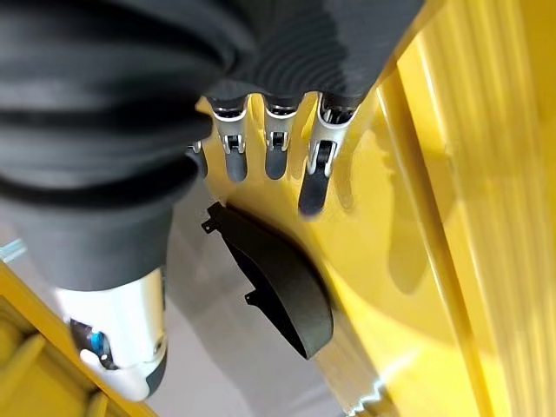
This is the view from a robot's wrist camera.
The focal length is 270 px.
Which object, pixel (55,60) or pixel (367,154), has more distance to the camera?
pixel (367,154)

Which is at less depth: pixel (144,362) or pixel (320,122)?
pixel (144,362)

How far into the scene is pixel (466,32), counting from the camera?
roughly 8.2 cm

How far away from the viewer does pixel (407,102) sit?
roughly 9.6 cm

